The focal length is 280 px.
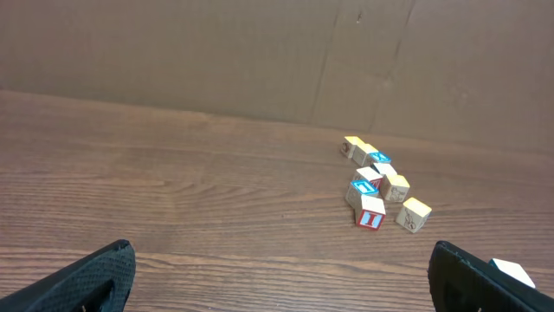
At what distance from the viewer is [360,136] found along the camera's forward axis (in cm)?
63.1

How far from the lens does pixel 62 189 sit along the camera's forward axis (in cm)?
34.0

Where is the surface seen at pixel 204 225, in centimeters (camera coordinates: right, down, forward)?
(-8.5, 8.0, 32.7)

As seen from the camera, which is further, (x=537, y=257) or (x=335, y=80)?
(x=335, y=80)

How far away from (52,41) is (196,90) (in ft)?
0.882

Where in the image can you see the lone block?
[512, 272]

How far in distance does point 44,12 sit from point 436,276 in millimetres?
682

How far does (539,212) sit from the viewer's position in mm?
469

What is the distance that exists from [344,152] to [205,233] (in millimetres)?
318

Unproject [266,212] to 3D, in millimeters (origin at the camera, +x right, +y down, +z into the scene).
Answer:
(-15, 72, 363)

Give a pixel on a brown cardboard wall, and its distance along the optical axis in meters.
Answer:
[259,52], 0.554 meters

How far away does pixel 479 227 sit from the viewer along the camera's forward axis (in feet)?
1.336

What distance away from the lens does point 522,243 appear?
1.290 ft

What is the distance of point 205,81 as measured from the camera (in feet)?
1.885

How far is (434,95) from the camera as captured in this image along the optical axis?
2.067 ft

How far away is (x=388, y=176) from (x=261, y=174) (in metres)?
0.195

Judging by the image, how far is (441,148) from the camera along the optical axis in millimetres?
646

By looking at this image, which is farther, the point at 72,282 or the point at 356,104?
the point at 356,104

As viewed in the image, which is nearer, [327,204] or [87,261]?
[87,261]
